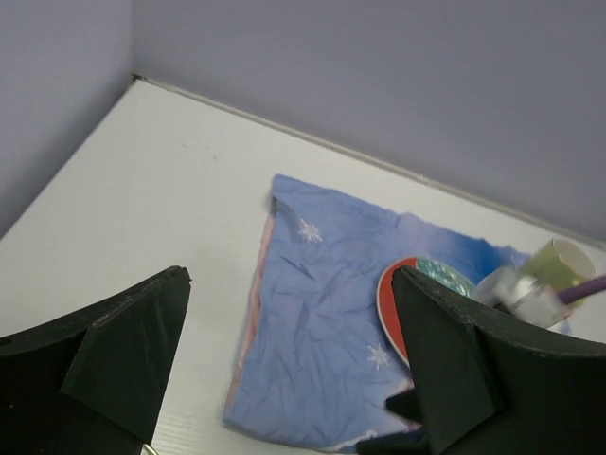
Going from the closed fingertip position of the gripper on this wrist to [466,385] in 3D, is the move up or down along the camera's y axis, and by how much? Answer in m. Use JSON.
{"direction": "down", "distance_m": 0.019}

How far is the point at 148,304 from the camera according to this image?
113 millimetres

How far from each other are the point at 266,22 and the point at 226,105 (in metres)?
0.17

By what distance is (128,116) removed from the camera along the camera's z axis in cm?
60.6

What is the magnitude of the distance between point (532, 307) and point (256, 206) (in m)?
0.44

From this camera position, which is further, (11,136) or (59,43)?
(59,43)

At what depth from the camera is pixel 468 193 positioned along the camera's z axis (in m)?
0.82

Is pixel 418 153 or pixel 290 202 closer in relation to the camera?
pixel 290 202

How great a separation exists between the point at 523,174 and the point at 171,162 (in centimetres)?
70.1

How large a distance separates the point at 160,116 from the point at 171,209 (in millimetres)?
213

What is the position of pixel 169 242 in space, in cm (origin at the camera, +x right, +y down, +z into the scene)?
(-18.0, 1.2, 48.6)

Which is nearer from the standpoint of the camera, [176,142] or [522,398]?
[522,398]

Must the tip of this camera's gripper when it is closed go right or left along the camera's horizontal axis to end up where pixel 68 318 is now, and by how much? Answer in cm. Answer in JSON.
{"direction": "left", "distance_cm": 5.4}

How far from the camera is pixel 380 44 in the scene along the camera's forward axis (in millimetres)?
614

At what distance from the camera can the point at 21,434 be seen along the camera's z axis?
0.07m

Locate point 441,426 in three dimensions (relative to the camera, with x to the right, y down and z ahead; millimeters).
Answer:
(38, 53, 102)

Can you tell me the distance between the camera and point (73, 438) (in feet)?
0.26

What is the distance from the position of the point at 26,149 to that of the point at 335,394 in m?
0.49

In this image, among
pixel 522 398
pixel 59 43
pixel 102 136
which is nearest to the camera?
pixel 522 398

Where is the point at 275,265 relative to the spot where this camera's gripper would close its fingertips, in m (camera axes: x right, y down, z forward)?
(-0.036, 0.029, 0.364)

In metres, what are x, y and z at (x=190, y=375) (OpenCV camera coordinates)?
(-0.123, 0.153, 0.394)

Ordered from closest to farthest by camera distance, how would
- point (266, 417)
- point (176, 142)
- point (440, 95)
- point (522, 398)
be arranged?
point (522, 398), point (266, 417), point (176, 142), point (440, 95)

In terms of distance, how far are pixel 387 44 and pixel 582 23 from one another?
0.29m

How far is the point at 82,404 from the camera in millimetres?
80

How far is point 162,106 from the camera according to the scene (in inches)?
25.66

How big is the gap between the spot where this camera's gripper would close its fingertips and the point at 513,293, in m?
0.13

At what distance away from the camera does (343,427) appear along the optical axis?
0.41 meters
